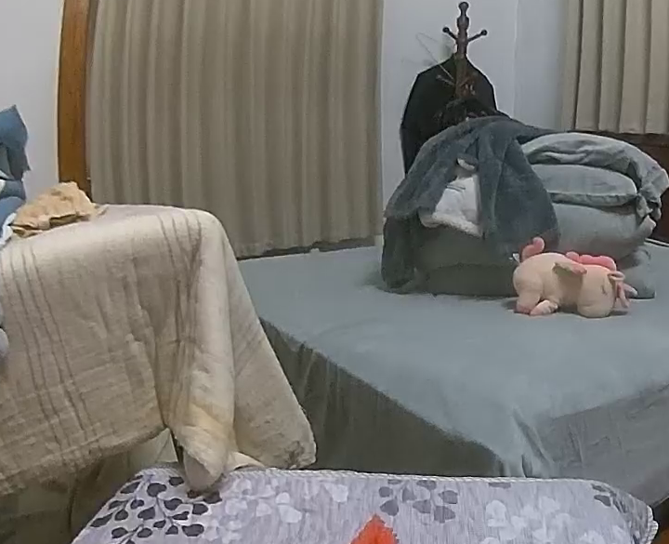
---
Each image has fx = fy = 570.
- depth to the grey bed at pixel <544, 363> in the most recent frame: 0.99 meters
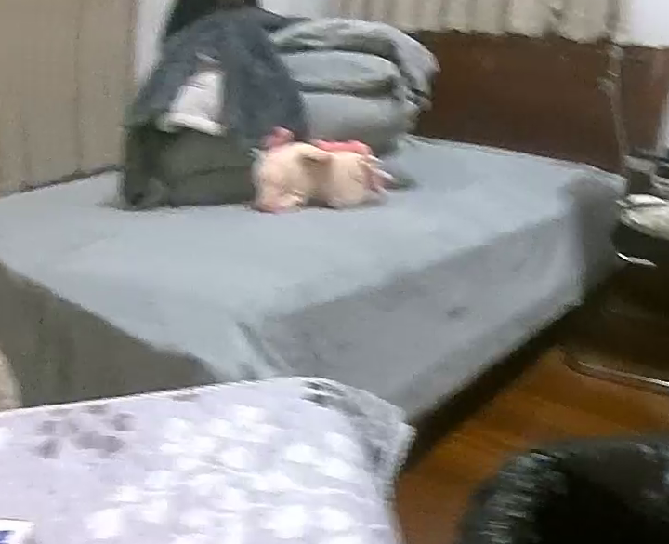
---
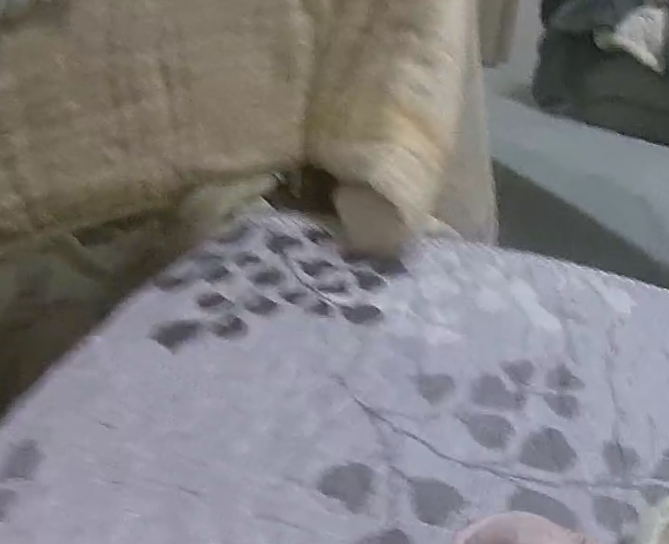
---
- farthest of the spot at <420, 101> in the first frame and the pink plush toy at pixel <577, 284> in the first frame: the spot at <420, 101> in the first frame
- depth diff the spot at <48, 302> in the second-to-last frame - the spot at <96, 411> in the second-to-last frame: 0.56 meters
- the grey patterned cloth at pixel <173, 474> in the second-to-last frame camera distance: 0.36 meters
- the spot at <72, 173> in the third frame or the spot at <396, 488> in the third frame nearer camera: the spot at <396, 488> in the third frame
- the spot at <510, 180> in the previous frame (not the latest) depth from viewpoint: 1.68 meters
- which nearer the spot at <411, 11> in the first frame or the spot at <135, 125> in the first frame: the spot at <135, 125> in the first frame
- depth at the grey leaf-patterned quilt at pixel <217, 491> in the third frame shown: 0.21 meters
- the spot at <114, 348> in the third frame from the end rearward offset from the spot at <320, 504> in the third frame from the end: 0.09 meters
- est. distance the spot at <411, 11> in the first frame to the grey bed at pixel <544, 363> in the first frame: 2.58 meters
